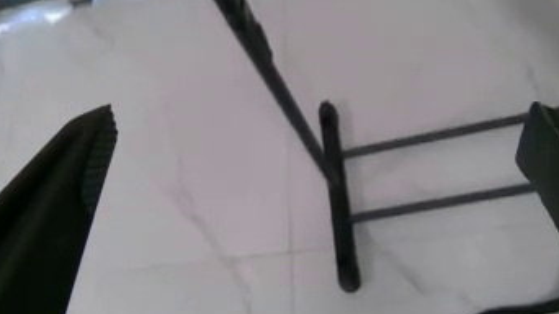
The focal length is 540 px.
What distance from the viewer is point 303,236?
3.443 ft

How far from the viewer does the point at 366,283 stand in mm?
974

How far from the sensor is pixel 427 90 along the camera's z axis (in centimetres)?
111.1

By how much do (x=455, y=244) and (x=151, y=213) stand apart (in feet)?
2.088

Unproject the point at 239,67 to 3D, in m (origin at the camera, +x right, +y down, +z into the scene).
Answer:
(-0.097, -0.218, 1.291)

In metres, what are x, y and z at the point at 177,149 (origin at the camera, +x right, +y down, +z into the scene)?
(-0.237, -0.018, 1.235)

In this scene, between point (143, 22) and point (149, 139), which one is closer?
point (149, 139)

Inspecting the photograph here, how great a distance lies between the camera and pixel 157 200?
46.67 inches

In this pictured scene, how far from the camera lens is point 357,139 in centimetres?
110.9

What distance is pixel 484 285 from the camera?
91.5 centimetres

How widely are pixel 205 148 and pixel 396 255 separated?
49.2 cm

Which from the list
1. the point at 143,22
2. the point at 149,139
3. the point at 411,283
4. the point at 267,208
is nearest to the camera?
the point at 411,283

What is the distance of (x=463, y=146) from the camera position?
1035mm

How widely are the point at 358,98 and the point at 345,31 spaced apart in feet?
0.637

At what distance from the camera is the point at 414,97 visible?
1.115 metres

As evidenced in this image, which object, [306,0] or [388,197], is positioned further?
[306,0]

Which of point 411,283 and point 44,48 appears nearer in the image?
point 411,283

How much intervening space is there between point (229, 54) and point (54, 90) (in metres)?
0.515

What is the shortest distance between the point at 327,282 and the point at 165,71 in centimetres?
69.5

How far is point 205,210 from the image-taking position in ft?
3.739

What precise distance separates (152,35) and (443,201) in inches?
34.96

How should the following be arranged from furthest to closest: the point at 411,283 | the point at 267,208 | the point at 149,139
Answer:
the point at 149,139 → the point at 267,208 → the point at 411,283

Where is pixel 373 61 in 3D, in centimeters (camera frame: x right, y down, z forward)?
(21.1, -21.5, 118.4)
